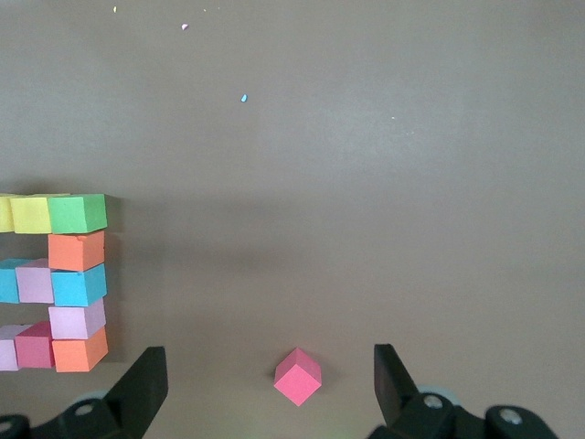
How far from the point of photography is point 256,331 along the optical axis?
659 mm

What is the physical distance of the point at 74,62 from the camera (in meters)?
0.588

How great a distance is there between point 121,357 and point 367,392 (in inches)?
18.92

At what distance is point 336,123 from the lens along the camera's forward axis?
589 millimetres

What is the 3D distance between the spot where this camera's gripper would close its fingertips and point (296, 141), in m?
0.475

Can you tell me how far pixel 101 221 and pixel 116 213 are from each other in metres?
0.029

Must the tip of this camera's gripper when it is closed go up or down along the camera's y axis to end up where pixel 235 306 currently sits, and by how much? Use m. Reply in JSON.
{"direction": "down", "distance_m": 0.099}

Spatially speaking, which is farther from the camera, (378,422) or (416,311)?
(378,422)

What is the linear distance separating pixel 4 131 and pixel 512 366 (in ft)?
3.308

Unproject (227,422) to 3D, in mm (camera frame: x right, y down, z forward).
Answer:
(-134, 400, 695)

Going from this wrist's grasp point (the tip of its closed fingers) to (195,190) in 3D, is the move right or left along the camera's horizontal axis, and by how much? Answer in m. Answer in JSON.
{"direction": "left", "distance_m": 0.163}

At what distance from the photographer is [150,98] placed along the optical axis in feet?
1.947

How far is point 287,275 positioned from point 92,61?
49.2 centimetres

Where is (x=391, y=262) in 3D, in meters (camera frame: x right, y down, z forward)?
(0.172, 0.073, 0.626)

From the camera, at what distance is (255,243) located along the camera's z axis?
0.631 metres

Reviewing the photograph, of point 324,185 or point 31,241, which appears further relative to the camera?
point 31,241

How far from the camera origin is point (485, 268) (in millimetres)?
622

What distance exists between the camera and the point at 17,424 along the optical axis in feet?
0.311

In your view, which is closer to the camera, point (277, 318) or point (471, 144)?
point (471, 144)

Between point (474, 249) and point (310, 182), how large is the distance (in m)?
0.311

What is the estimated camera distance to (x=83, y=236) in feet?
1.934

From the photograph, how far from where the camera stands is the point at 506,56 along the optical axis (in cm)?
56.0

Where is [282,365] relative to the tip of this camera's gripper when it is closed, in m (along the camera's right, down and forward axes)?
(-0.011, 0.206, 0.484)

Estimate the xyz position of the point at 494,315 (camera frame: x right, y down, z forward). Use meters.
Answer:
(0.363, 0.172, 0.636)

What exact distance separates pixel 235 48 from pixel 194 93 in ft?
0.327
